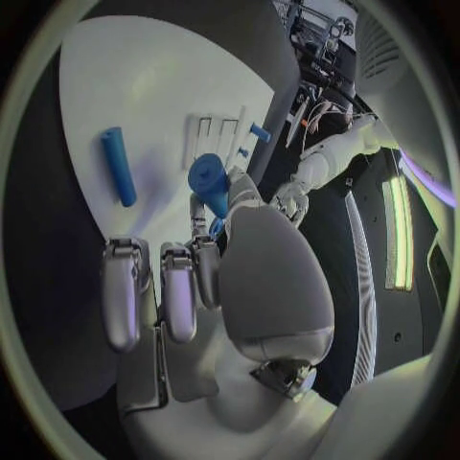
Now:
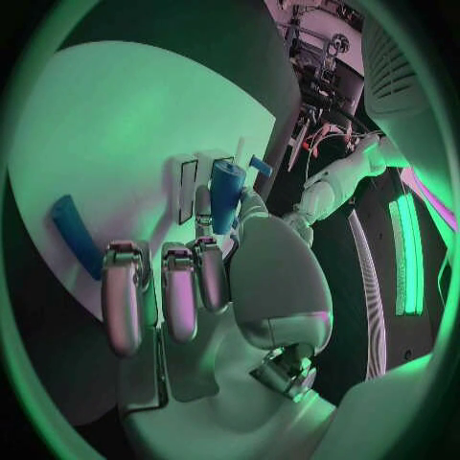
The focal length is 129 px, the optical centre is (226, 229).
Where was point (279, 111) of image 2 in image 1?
[278, 85]
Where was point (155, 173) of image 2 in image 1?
[178, 125]
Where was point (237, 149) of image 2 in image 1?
[239, 116]
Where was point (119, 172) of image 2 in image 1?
[153, 118]
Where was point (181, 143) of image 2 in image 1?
[199, 104]
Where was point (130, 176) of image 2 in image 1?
[161, 124]
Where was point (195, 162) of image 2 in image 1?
[209, 120]
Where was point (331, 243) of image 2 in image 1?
[326, 220]
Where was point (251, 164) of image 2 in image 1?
[251, 130]
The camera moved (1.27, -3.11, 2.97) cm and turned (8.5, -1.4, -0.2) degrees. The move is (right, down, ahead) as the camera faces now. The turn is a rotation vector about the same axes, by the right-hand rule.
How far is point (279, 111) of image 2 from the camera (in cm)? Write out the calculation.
Same point in image 1: (278, 85)
Lens distortion: too large to triangulate
Depth ≈ 25.8 cm
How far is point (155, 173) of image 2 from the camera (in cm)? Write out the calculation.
Same point in image 1: (178, 125)
Lens distortion: too large to triangulate
Depth ≈ 9.2 cm
